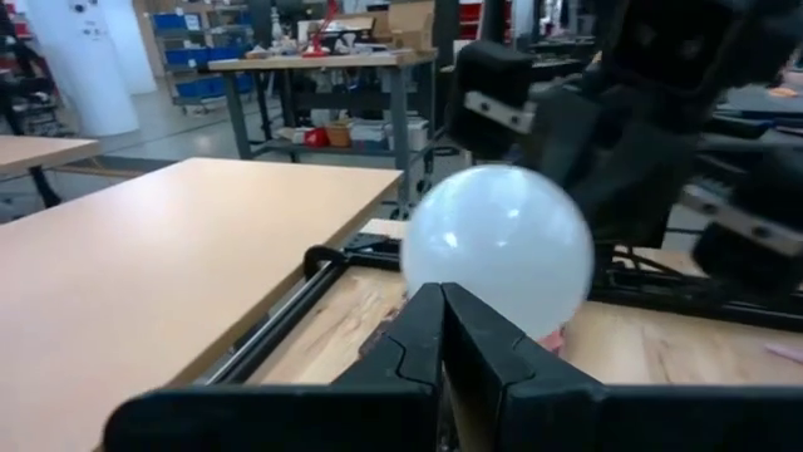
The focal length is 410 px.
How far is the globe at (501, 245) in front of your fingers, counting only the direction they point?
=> 0.8 centimetres
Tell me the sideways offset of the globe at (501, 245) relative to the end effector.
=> right: 1.6 centimetres
